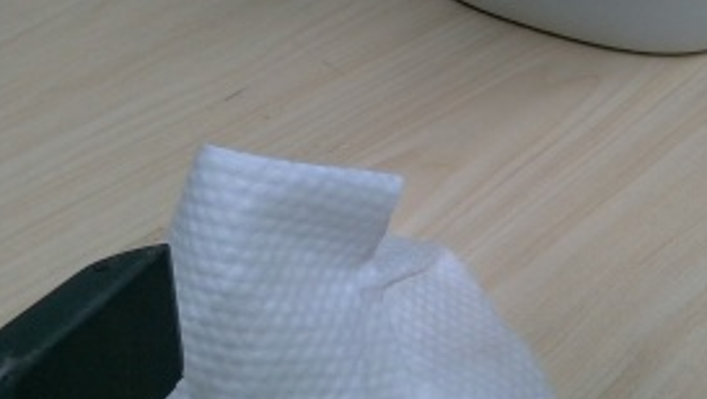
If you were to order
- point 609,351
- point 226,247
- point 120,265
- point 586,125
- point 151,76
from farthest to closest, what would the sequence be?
1. point 151,76
2. point 586,125
3. point 609,351
4. point 226,247
5. point 120,265

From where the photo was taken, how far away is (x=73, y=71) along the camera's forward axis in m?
0.30

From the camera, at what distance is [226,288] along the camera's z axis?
0.396 ft

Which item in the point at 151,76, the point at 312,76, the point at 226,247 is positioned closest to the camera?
the point at 226,247

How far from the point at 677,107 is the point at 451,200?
10.2cm

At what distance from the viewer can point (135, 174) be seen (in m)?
0.24

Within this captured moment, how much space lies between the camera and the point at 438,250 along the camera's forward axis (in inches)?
7.40

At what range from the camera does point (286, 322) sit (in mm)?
125

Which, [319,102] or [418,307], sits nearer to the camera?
[418,307]

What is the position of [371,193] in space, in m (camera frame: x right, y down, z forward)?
(0.004, -0.001, 0.127)

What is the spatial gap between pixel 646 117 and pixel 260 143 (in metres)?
0.16

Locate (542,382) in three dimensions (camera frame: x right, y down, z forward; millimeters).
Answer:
(53, 51, 151)

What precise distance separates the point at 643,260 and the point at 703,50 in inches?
4.67

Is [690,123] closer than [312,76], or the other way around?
[690,123]

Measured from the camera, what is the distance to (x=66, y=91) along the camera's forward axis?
0.29 metres

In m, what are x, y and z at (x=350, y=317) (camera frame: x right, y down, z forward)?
(0.000, 0.029, 0.135)

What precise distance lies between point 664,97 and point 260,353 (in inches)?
7.61

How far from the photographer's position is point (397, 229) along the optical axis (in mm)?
199

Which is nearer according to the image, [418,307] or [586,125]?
[418,307]

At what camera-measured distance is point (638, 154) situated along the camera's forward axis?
0.668 feet

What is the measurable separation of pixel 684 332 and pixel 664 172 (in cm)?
6.6

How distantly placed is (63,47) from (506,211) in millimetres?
262

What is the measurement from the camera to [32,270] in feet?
0.70
